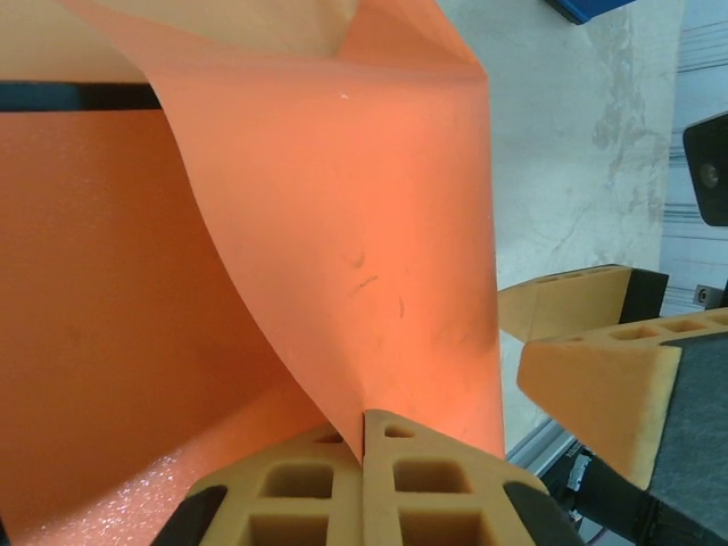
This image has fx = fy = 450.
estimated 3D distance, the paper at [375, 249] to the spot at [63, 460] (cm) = 8.6
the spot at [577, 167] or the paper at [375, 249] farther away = spot at [577, 167]
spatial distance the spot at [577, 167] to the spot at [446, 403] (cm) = 28.7
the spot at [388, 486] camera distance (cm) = 6.3
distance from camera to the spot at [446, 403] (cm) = 15.4
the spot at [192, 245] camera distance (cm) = 9.3
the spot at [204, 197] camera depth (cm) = 9.0
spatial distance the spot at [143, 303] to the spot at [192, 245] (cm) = 1.5
